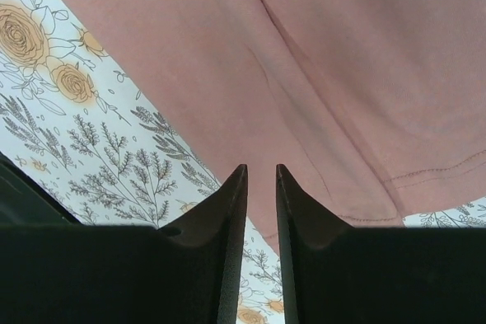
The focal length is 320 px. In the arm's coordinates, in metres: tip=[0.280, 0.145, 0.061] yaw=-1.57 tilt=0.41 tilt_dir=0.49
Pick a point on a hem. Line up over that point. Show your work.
Hem: pixel (449, 171)
Going straight down, the gripper lands at: (279, 121)
Offset right in the image ≈ 0.100 m
Offset up in the image ≈ -0.022 m
Image right, in the arm's axes = (cos(yaw), sin(yaw)) = (cos(-1.57), sin(-1.57)) = (0.001, -1.000)
Image up, in the arm's axes = (-sin(yaw), cos(yaw)) = (1.000, 0.001)
Move = offset right × image right + offset up × image up = 0.100 × (0.001, -1.000) + (-0.022) × (1.000, 0.001) = (-0.022, -0.100) m
Target = tip + move = (0.280, 0.145) + (-0.022, -0.100) = (0.258, 0.045) m
Length of the move = √((-0.022)² + (-0.100)²) = 0.102 m
Lined up before the move (within 0.02 m)? 0.102 ≥ 0.02, so no
